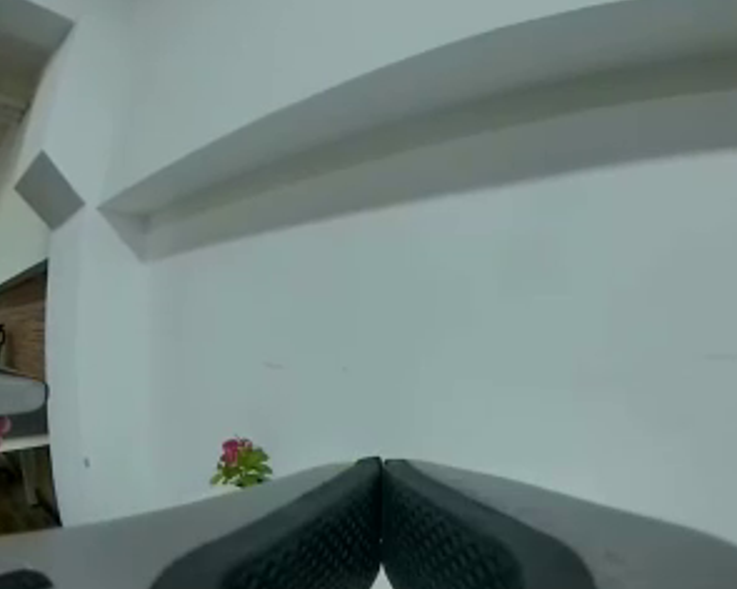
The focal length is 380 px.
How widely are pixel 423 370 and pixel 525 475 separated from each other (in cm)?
23.2

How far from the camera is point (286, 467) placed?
29.83 inches

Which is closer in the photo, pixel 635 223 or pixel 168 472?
pixel 635 223

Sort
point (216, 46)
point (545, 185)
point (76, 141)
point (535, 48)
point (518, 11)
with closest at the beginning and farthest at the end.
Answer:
point (518, 11)
point (535, 48)
point (545, 185)
point (216, 46)
point (76, 141)

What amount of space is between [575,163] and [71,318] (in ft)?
4.386

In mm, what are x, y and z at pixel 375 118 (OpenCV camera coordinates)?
(13, -324, 651)

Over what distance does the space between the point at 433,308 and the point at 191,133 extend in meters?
0.636

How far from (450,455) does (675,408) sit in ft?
1.140

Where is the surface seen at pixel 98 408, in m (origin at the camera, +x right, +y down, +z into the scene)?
(-0.794, 0.343, 0.967)

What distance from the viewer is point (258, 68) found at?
0.649 meters

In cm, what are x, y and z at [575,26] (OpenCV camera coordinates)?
(28.0, -36.0, 39.9)

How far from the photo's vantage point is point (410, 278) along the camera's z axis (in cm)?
64.4

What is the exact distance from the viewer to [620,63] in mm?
465

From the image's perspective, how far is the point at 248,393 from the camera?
824 mm

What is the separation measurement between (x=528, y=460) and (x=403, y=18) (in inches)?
27.72

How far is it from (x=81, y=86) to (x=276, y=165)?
80.2 centimetres

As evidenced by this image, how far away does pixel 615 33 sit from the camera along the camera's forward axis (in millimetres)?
401

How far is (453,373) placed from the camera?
597mm

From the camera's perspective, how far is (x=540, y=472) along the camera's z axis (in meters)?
0.518

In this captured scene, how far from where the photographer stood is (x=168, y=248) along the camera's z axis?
103.1cm

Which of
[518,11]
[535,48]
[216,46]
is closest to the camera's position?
[518,11]

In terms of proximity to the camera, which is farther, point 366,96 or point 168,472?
point 168,472

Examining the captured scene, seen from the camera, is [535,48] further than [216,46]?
No
